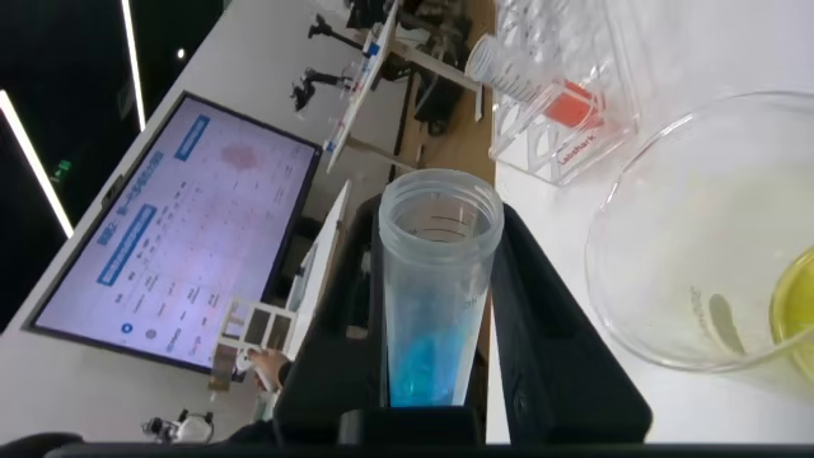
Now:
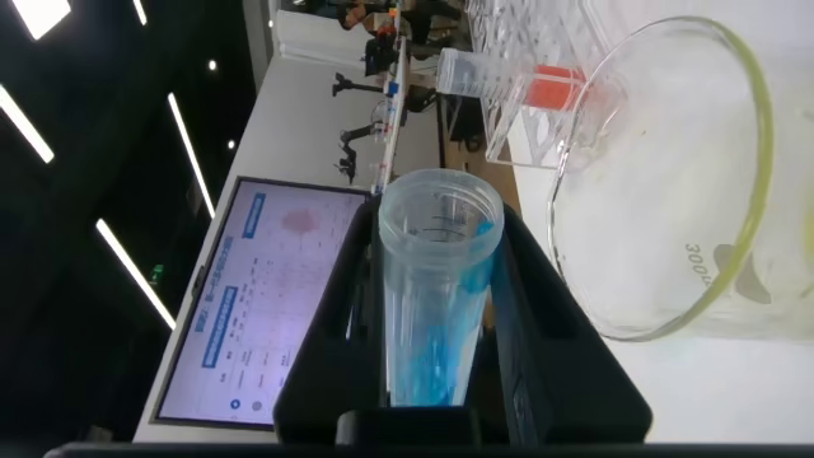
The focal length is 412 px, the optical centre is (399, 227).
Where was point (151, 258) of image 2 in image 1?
[59, 152]
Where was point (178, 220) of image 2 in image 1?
[101, 119]
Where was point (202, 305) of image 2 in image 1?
[112, 218]
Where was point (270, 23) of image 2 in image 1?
out of view
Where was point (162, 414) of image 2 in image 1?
[38, 322]
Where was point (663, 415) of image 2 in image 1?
hidden
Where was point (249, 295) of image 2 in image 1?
[168, 219]
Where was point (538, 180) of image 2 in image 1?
[521, 186]
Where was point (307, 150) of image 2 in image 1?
[265, 85]
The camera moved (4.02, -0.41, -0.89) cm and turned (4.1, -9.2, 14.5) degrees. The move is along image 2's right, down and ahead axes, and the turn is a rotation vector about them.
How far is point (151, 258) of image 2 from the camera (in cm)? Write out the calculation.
Match in image 1: (59, 152)
Lens distortion: small
With the camera's turn undone = (59, 152) rotated by (-4.1, 9.2, -14.5) degrees = (155, 258)
Disparity in x = 155 - 151 = 4 px, too small to triangulate
Depth by eye ≈ 451.5 cm
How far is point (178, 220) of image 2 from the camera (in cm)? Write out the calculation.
Match in image 1: (101, 119)
Lens distortion: small
With the camera's turn undone = (101, 119) rotated by (-4.1, 9.2, -14.5) degrees = (182, 220)
Disparity in x = 182 - 178 = 4 px, too small to triangulate
Depth by eye ≈ 485.4 cm
